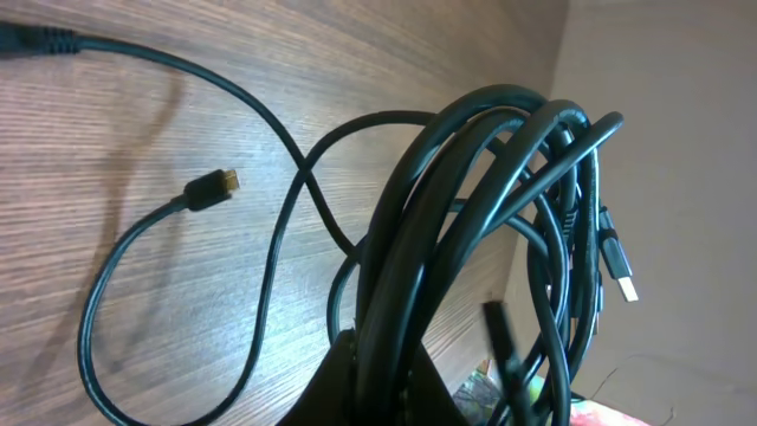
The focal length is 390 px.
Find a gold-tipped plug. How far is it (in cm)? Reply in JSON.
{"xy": [218, 184], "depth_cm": 21.1}
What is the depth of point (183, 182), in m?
0.21
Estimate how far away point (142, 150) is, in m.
0.19
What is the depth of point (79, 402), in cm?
19.7
